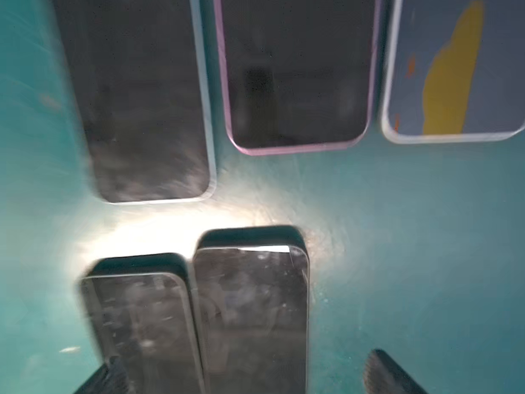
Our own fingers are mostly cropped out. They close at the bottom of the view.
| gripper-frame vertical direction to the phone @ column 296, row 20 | Up. |
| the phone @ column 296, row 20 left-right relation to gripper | Right. |
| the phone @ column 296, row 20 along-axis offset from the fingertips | 0.09 m. |
